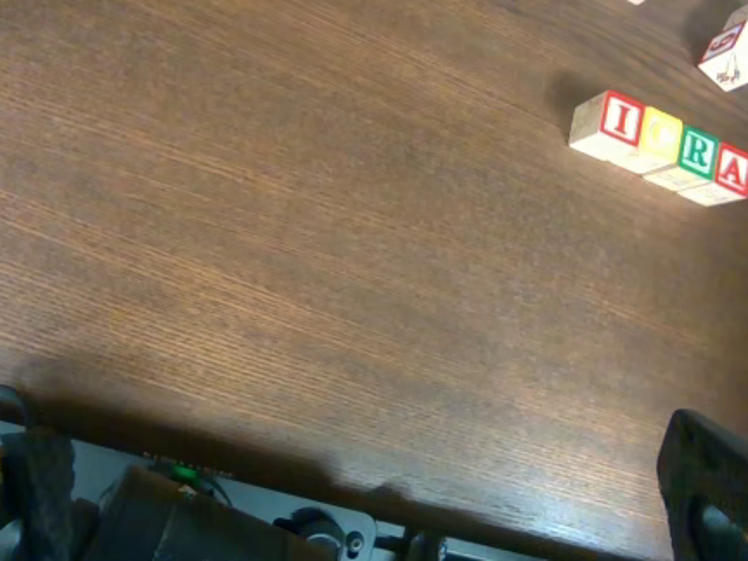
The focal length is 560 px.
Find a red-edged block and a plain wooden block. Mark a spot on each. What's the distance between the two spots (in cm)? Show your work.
Red-edged block: pixel (731, 187), depth ≈ 36.6 cm
Plain wooden block: pixel (608, 116), depth ≈ 34.4 cm
Offset in the image plane ≈ 10.0 cm
Depth offset = 36.6 - 34.4 = 2.2 cm
Distance = √(offset in the image plane² + depth offset²) = √(10.0² + 2.2²) = 10.2 cm
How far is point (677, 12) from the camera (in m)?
0.41
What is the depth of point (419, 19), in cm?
34.9
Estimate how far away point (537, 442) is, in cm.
34.4
